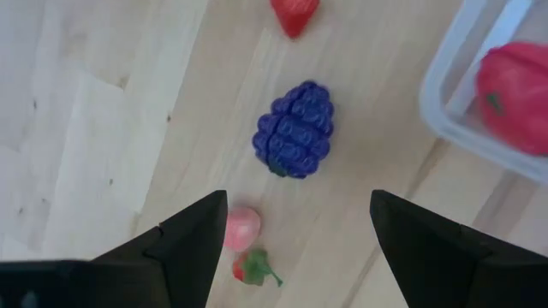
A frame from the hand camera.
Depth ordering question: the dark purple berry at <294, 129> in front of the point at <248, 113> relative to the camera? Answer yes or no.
Yes
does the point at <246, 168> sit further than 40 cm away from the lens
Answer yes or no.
No
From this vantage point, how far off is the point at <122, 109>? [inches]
About 9 in
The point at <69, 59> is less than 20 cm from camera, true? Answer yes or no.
No
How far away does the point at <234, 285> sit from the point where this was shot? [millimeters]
About 237 mm
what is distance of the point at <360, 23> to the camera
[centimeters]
About 18 cm
